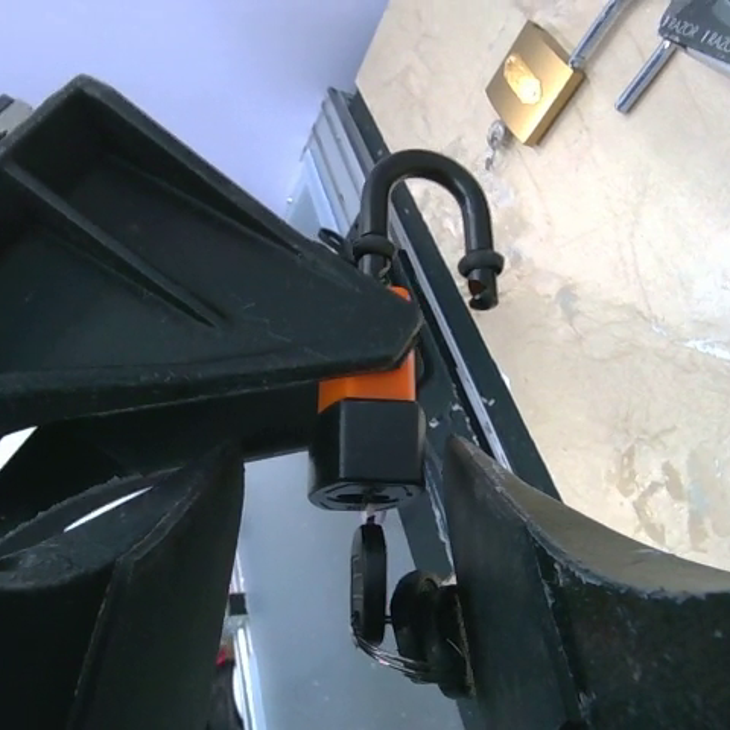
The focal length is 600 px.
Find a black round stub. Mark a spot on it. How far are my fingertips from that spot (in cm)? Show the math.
Where the fingertips would meet: pixel (340, 446), depth ~ 14.9 cm
Black round stub: pixel (370, 566), depth ~ 11.3 cm
Ahead = object depth - fingertip depth = 11.3 - 14.9 = -3.6 cm
Right of the fingertips ~ 0.6 cm
Down from the fingertips ~ 1.8 cm
Straight-line distance = sqrt(ahead**2 + right**2 + down**2) = sqrt((-3.6)**2 + 0.6**2 + 1.8**2) = 4.1 cm
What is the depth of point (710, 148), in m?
0.279
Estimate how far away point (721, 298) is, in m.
0.270
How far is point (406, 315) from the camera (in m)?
0.114
